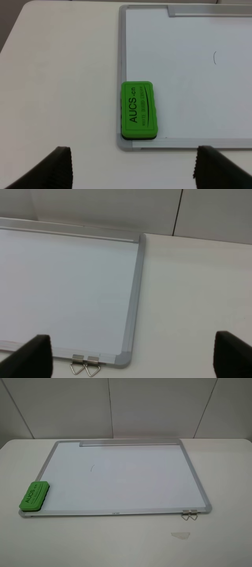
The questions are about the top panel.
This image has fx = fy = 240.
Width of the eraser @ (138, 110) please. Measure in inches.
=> Somewhere near 2.2 in.
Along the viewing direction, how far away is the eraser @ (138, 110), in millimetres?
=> About 377 mm.
